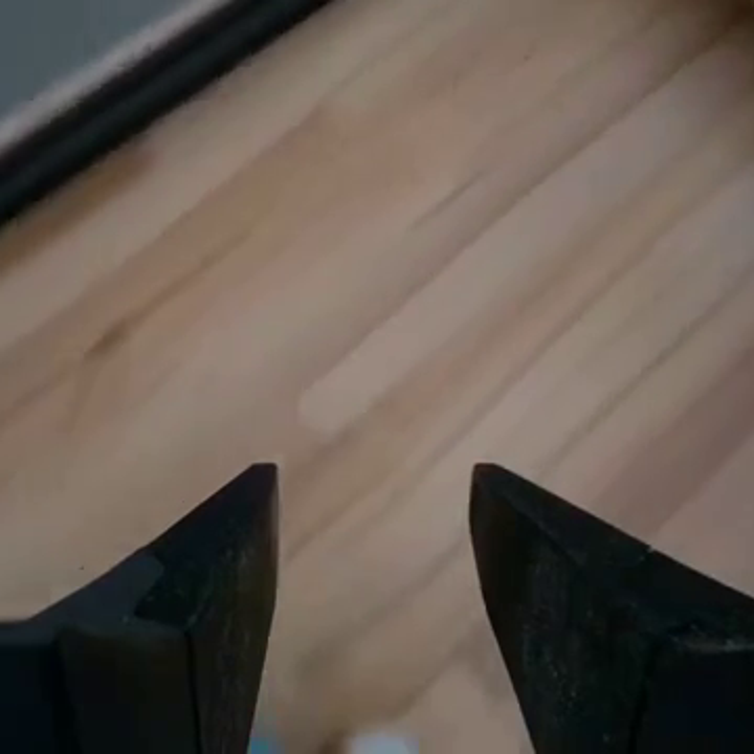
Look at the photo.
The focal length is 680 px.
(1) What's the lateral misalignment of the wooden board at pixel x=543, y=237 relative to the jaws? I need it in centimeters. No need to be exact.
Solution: 9 cm to the right
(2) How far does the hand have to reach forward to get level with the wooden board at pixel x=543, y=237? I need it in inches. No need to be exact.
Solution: 8 in
